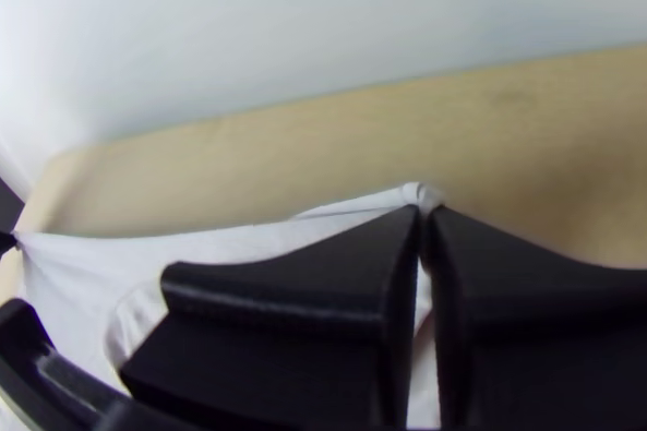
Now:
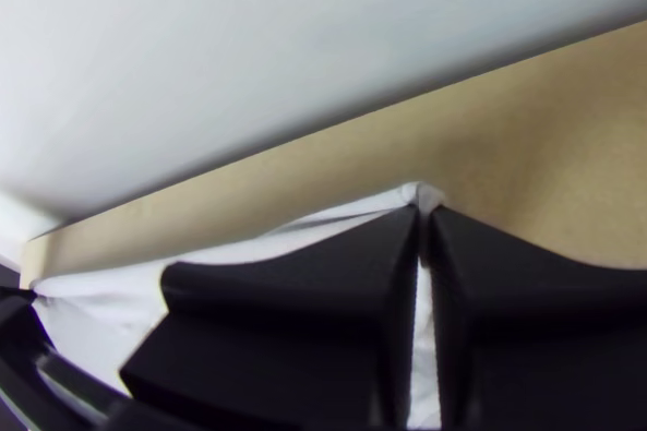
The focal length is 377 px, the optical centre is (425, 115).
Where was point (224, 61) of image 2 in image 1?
[347, 18]
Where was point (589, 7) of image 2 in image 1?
[609, 40]
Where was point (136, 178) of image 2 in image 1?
[218, 107]
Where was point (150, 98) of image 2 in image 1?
[272, 33]
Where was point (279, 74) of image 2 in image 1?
[383, 40]
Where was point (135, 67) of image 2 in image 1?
[274, 3]
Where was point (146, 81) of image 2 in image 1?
[277, 17]
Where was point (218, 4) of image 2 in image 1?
out of view
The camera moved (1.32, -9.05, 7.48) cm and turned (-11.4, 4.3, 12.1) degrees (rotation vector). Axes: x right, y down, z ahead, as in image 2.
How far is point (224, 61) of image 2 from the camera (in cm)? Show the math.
Same point in image 1: (347, 18)
Lens distortion: too large to triangulate
Depth by eye ≈ 20.8 cm
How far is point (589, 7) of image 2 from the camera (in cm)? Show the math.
Same point in image 1: (609, 40)
Lens distortion: too large to triangulate
Depth by eye ≈ 22.6 cm
